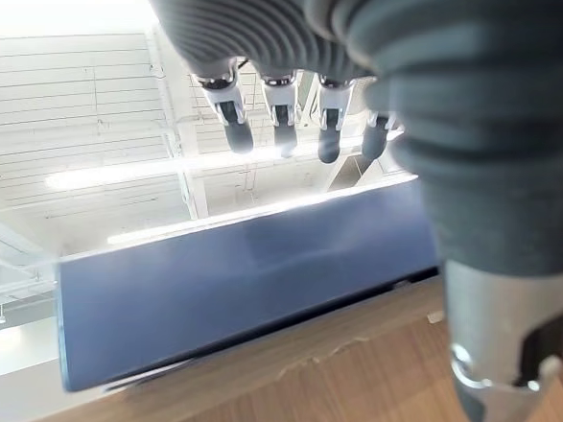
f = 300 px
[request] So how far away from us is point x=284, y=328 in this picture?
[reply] Close to 13.5 centimetres.
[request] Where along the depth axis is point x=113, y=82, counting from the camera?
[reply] 195.1 centimetres, roughly.
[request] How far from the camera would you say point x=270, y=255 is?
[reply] Roughly 14.9 centimetres.
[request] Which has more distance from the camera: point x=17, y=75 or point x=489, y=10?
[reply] Point x=17, y=75 sits farther back.
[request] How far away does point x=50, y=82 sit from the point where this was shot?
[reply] Somewhere near 181.6 centimetres.
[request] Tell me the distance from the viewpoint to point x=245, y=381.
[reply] Approximately 15.5 centimetres.
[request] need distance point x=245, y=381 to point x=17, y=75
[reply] roughly 228.2 centimetres
